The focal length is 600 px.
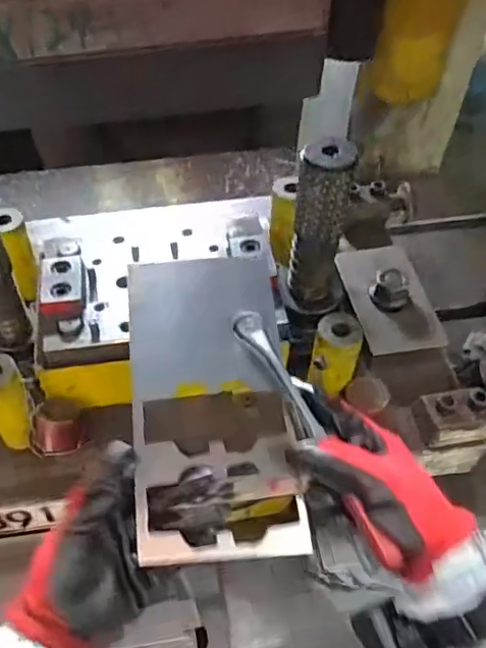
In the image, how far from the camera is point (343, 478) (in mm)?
376

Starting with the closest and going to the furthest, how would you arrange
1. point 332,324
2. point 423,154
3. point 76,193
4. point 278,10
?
point 278,10 < point 332,324 < point 423,154 < point 76,193

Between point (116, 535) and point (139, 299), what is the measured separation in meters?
0.199

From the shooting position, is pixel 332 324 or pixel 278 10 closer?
pixel 278 10

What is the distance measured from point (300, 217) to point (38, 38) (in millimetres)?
270

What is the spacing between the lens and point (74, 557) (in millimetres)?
349

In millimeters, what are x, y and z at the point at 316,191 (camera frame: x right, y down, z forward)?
(58, -104, 529)

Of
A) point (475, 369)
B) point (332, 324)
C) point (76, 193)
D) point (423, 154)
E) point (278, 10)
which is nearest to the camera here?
point (278, 10)

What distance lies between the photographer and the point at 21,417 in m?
0.509

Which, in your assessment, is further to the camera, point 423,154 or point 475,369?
point 423,154

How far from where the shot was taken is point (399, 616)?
1.202 ft

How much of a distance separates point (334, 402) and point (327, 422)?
15 mm

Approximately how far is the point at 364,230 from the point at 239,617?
47.8cm

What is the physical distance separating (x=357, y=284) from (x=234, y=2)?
0.351 m

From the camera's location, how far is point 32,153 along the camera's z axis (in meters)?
2.021

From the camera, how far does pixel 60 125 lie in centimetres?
202.7

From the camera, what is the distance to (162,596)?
1.639ft

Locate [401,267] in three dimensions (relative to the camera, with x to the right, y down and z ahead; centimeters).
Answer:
(16.6, -5.3, 67.6)

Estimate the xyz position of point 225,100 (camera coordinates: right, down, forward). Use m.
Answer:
(-0.064, -0.672, 2.029)

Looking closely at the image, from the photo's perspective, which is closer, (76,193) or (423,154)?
(423,154)

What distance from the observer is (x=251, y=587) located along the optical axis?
1.915ft

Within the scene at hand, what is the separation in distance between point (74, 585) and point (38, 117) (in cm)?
190.0

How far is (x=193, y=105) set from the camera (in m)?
2.049
